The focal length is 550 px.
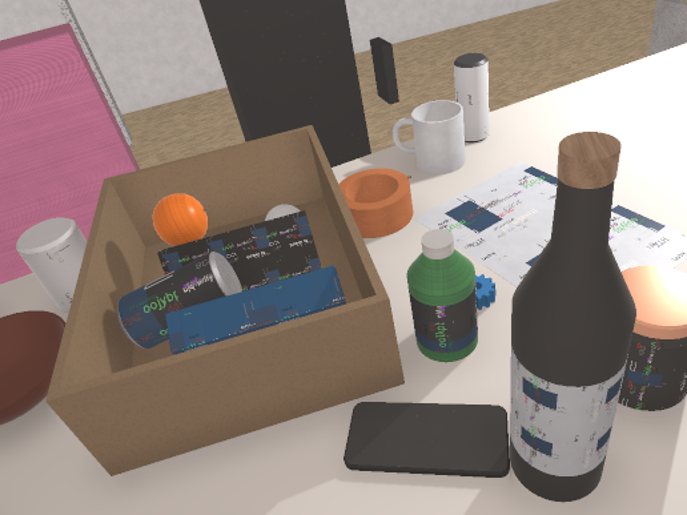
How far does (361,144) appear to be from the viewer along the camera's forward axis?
8.041 ft

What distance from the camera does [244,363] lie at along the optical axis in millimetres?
490

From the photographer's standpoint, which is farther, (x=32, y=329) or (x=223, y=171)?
(x=223, y=171)

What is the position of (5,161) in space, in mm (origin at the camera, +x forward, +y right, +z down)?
(1666, -989, -281)

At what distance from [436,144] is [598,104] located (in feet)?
1.121

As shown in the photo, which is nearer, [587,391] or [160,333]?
[587,391]

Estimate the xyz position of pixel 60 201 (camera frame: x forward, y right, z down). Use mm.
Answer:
(1781, -892, -176)

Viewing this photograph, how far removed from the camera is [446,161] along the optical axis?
84.4 centimetres

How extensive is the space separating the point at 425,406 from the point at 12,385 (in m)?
0.487

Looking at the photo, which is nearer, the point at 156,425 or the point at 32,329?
the point at 156,425

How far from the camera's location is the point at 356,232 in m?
0.571

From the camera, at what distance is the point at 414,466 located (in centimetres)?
47.3

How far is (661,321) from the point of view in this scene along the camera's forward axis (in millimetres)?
419

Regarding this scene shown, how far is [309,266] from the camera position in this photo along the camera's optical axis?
0.660 metres

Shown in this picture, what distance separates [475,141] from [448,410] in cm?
54.1

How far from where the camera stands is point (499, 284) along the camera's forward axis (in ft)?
2.107

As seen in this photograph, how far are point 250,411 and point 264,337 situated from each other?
0.097 metres
